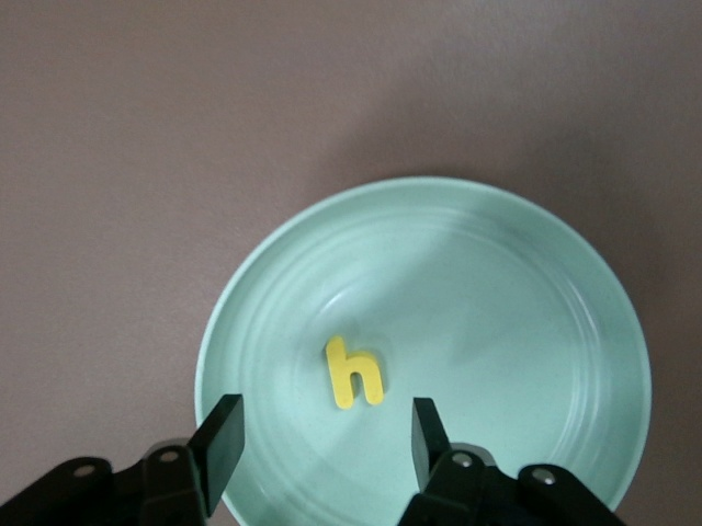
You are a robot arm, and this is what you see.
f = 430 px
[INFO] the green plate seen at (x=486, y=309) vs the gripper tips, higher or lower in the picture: higher
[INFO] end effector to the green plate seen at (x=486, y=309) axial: 4.1cm
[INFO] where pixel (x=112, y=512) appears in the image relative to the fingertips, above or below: below
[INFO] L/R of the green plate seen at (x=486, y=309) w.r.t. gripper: right
